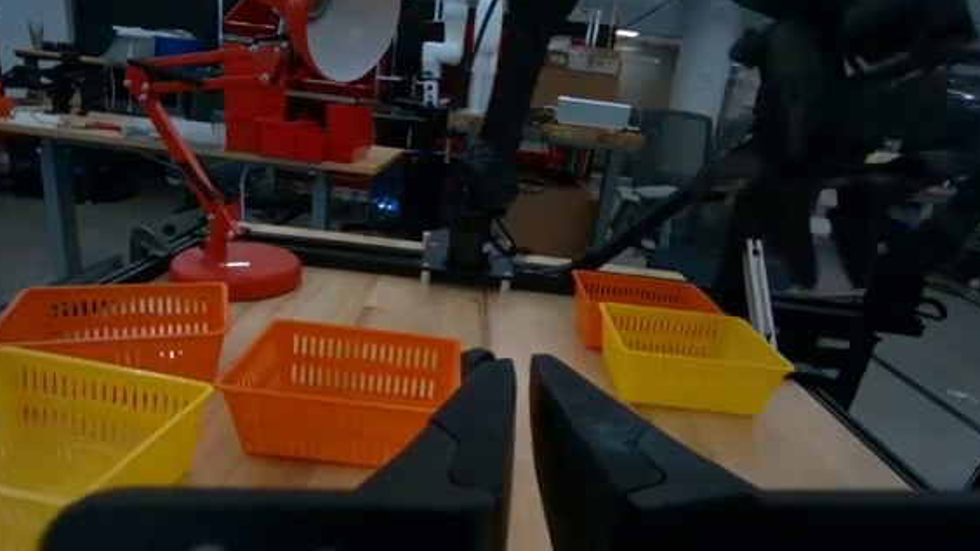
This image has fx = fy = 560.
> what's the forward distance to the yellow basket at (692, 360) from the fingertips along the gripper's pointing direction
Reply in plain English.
Looks like 13.3 in.
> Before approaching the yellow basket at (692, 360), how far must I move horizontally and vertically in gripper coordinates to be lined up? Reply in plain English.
It's 6.8 in right and 6.7 in down in the gripper's frame.
